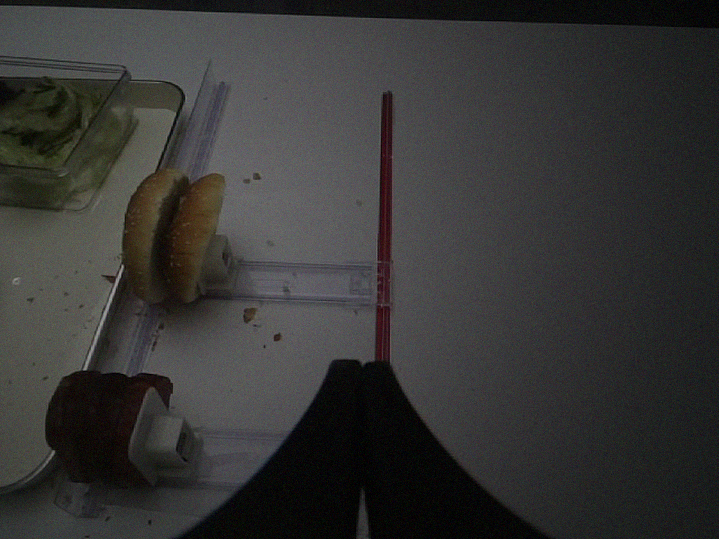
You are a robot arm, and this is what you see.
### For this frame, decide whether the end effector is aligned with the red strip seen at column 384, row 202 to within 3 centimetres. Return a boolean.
false

